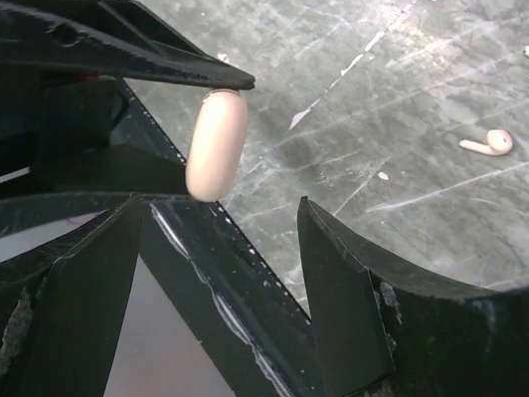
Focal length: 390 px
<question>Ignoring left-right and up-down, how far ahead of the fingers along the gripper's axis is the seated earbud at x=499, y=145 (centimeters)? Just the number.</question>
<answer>10.1</answer>
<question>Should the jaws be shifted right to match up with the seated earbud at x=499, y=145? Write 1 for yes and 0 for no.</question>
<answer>1</answer>
